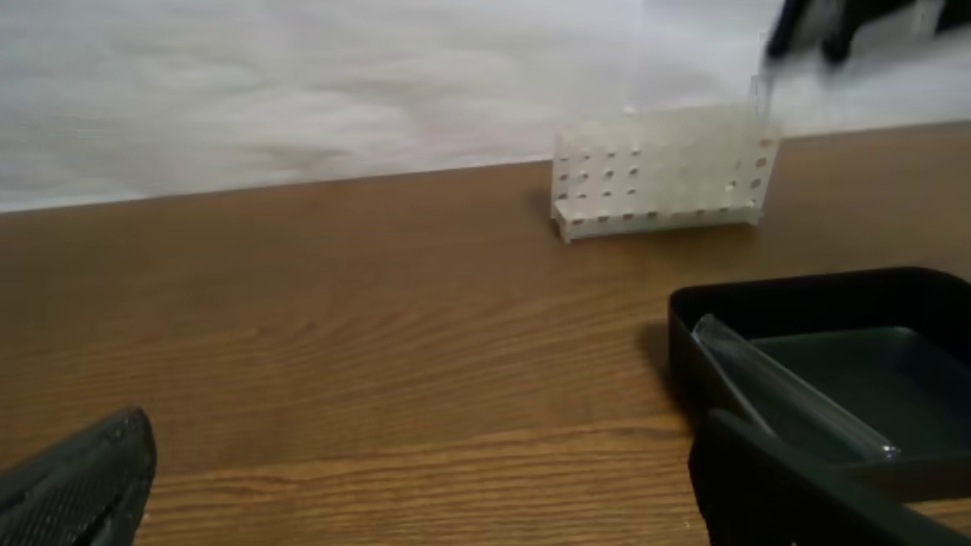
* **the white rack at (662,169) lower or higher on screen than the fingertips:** higher
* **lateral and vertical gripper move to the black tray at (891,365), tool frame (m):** right 0.276 and down 0.144
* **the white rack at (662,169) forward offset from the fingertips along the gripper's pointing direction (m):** 0.382
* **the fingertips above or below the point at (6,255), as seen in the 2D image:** below
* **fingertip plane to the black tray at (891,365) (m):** 0.213
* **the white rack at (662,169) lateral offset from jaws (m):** right 0.181
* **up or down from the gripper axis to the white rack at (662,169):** down
